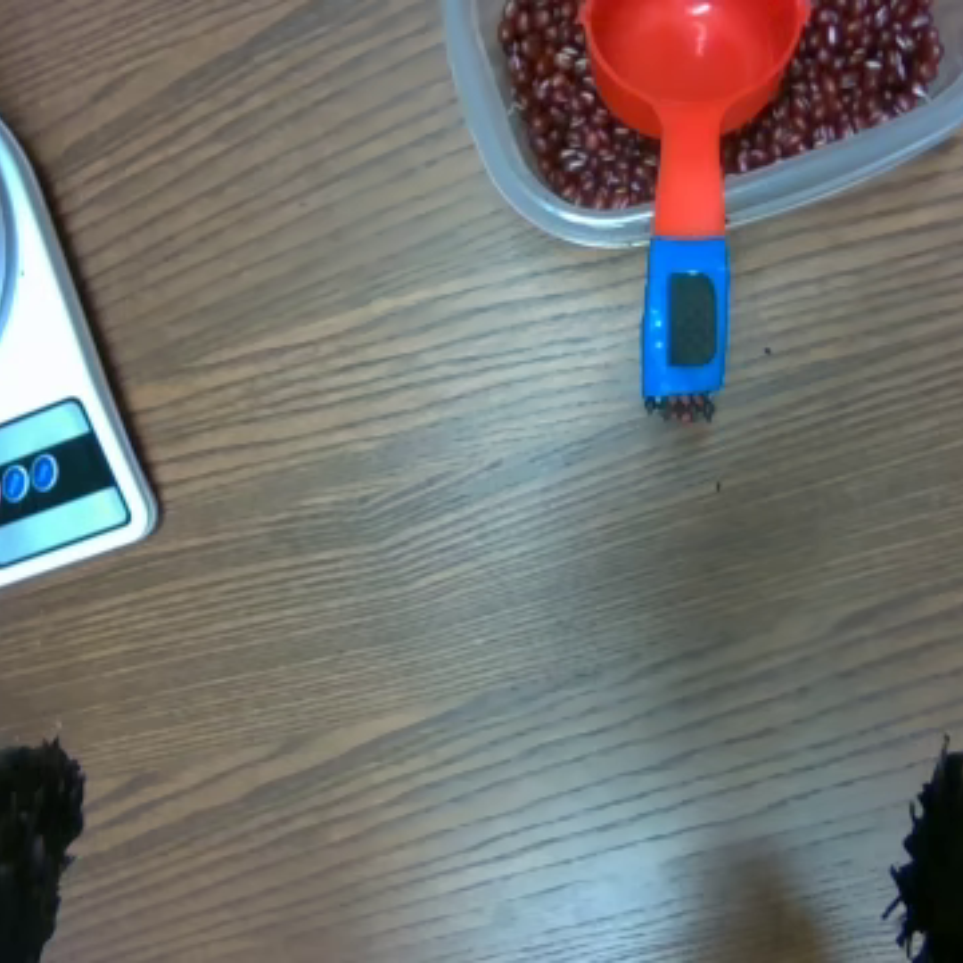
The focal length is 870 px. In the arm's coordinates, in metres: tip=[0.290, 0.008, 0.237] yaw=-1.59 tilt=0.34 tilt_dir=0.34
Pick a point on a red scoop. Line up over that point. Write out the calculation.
Red scoop: at (691, 54)
Going straight down, the gripper lands at: (587, 500)
Error right in the picture ≈ 0.032 m
Error up in the picture ≈ 0.148 m
Picture right, in the arm's axes = (cos(yaw), sin(yaw)) = (cos(-1.59), sin(-1.59)) = (-0.019, -1.000)
Picture up, in the arm's axes = (-sin(yaw), cos(yaw)) = (1.000, -0.019)
Move = error right × picture right + error up × picture up = 0.032 × (-0.019, -1.000) + 0.148 × (1.000, -0.019) = (0.147, -0.035) m
Target = tip + move = (0.290, 0.008) + (0.147, -0.035) = (0.437, -0.027) m
Distance to move = √(0.147² + (-0.035)²) = 0.151 m
Lined up to begin with (within 0.02 m)? 0.151 ≥ 0.02, so no
